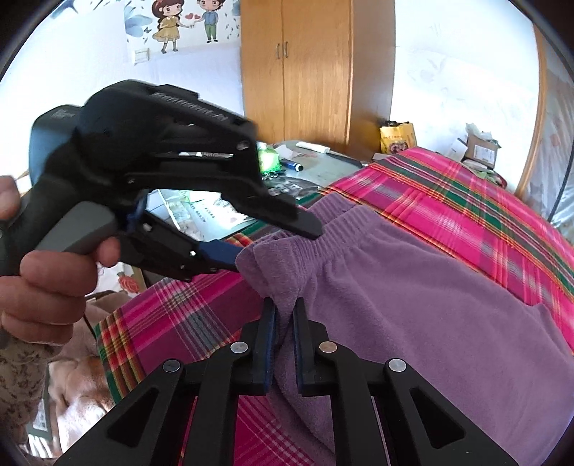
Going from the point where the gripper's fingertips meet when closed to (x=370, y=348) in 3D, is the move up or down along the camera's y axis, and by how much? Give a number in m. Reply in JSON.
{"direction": "down", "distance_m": 0.023}

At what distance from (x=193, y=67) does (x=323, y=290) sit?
1477 millimetres

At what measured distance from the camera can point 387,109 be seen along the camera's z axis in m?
1.088

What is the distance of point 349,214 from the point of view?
7.36 inches

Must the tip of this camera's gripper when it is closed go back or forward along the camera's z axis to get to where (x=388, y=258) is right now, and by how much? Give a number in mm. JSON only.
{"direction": "forward", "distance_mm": 33}

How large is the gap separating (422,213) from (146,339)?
318 mm

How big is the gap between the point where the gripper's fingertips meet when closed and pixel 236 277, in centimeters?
6.5

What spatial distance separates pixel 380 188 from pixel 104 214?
0.309 m

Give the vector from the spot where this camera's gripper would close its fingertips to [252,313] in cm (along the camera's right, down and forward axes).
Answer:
(-2.5, 1.2, 2.5)

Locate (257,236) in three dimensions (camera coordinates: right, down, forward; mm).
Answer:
(-29, -9, 216)

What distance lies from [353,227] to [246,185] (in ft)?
0.363

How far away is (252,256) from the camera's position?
132 mm

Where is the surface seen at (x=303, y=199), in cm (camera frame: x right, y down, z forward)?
(2.1, -5.8, 26.6)

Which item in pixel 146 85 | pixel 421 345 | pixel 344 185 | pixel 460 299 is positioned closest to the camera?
pixel 146 85

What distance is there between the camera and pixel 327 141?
1027 millimetres

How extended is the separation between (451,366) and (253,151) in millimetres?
172

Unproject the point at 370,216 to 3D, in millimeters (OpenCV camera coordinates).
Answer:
(77, -27, 190)

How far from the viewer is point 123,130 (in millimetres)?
65

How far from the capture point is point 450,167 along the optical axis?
0.378m

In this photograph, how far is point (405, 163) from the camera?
1.197 feet

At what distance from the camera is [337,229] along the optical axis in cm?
17.6

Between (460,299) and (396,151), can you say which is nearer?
(460,299)

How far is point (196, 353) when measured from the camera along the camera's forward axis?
12.9 centimetres

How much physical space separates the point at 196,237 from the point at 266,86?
1140 mm

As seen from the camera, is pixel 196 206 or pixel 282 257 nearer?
pixel 282 257

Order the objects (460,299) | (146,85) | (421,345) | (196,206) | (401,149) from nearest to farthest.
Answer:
(146,85)
(421,345)
(460,299)
(196,206)
(401,149)

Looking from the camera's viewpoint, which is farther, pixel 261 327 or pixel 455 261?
pixel 455 261
